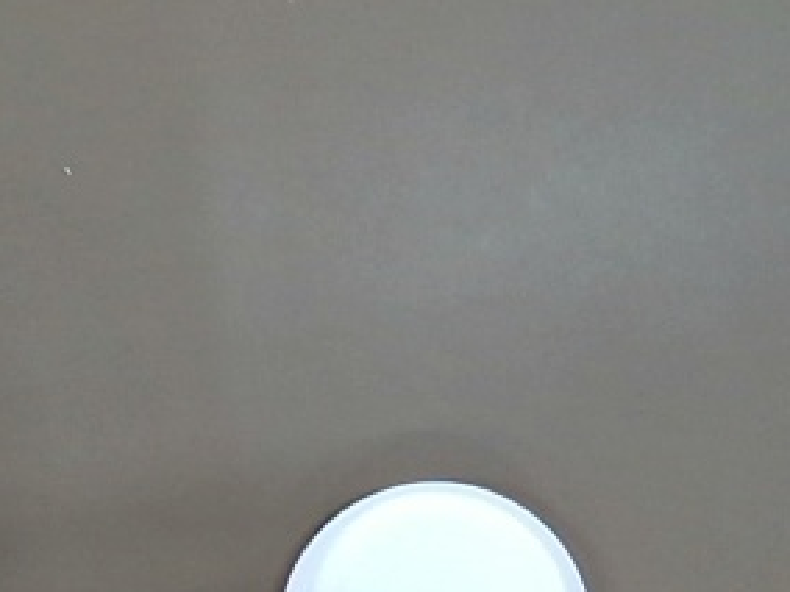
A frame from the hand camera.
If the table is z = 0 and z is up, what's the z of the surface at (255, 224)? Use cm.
0.0

